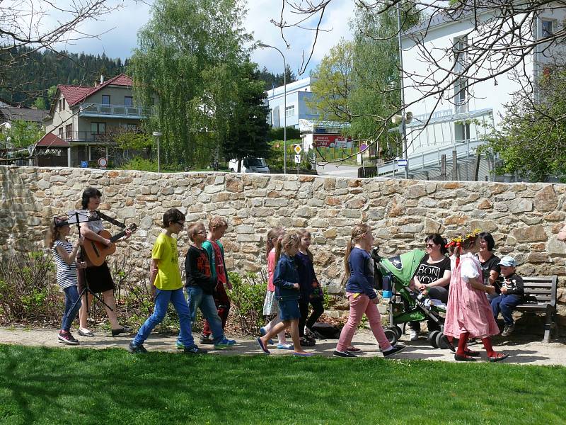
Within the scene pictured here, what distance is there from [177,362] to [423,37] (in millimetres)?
4128

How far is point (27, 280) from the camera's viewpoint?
954cm

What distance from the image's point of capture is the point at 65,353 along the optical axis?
7035 mm

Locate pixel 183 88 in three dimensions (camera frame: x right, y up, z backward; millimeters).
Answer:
(-6217, 7721, -39125)

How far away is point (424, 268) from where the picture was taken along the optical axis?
8.24 m

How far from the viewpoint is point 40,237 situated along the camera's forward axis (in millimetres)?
11734

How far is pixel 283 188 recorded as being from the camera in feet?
32.6

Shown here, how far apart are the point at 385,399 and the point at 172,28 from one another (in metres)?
36.5

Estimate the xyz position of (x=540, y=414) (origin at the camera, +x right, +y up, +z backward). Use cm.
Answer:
(212, -165, -514)

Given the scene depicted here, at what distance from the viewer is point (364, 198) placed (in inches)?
372

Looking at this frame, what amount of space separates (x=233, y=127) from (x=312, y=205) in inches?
1307

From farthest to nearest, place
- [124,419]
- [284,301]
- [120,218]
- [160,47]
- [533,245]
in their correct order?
[160,47]
[120,218]
[533,245]
[284,301]
[124,419]

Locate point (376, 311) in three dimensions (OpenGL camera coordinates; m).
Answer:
(1.08, -1.15, -7.27)

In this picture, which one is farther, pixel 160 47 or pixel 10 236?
pixel 160 47

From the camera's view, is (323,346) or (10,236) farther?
(10,236)

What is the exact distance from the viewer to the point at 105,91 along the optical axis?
59.1 m

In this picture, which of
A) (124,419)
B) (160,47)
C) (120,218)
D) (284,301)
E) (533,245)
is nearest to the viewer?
(124,419)

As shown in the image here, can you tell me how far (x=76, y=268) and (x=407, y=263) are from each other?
4210 mm

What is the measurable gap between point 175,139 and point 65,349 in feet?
109

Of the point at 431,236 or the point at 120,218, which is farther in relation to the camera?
the point at 120,218

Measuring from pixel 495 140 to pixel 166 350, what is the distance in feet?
59.5

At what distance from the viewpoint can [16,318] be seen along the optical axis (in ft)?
29.8

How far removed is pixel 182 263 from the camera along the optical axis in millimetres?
10383
